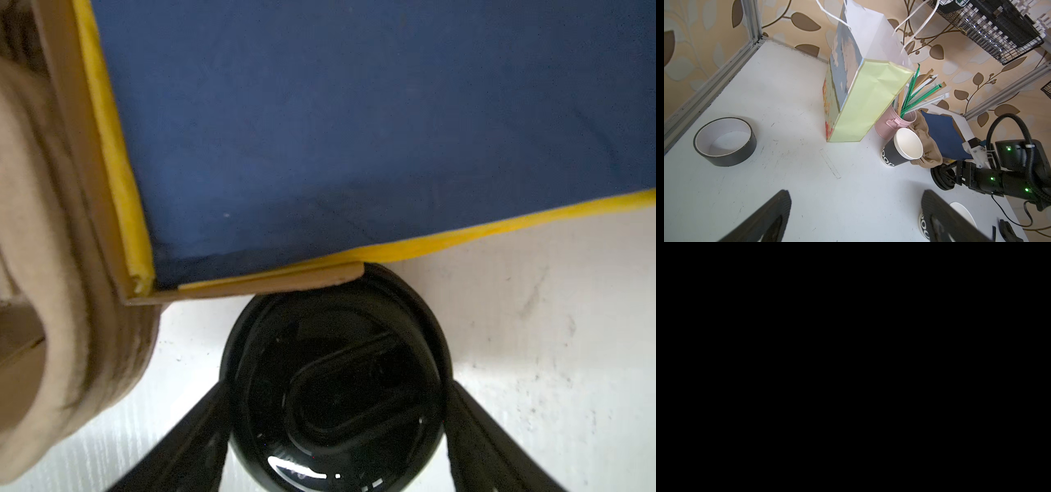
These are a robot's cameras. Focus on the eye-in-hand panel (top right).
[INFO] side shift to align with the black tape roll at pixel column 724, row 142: left 0.295 m
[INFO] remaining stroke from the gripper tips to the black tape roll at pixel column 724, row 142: 0.194 m
